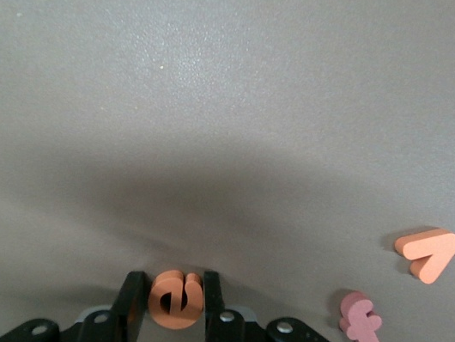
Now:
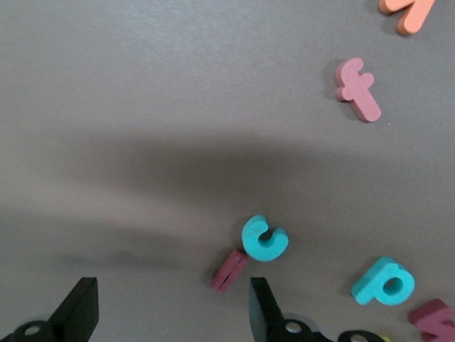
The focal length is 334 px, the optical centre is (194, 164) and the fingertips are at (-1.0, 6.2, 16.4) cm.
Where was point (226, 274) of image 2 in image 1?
out of view
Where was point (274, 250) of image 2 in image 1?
out of view
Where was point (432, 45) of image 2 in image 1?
[443, 291]
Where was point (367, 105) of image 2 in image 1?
out of view
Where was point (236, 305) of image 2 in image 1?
out of view
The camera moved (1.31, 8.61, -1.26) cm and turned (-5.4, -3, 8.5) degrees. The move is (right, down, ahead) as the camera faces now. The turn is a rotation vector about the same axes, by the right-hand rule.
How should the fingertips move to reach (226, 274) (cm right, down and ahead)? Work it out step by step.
In image 1: out of view, so can't triangulate
Depth by eye ≈ 19.0 cm
Right of the camera = (x − centre x) × depth / focal length = (226 − 194) × 19.0 / 334 = 1.8 cm
Down from the camera = (y − centre y) × depth / focal length = (274 − 164) × 19.0 / 334 = 6.3 cm
From the fingertips = (right, down, depth) − fingertips = (1.8, 6.3, 19.0) − (-1.0, 6.2, 16.4) = (2.8, 0.1, 2.6) cm
Between the fingers? no
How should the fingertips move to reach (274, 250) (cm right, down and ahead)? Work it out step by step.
In image 1: out of view, so can't triangulate
Depth by eye ≈ 18.6 cm
Right of the camera = (x − centre x) × depth / focal length = (274 − 194) × 18.6 / 334 = 4.5 cm
Down from the camera = (y − centre y) × depth / focal length = (250 − 164) × 18.6 / 334 = 4.8 cm
From the fingertips = (right, down, depth) − fingertips = (4.5, 4.8, 18.6) − (-1.0, 6.2, 16.4) = (5.5, -1.4, 2.2) cm
Between the fingers? no
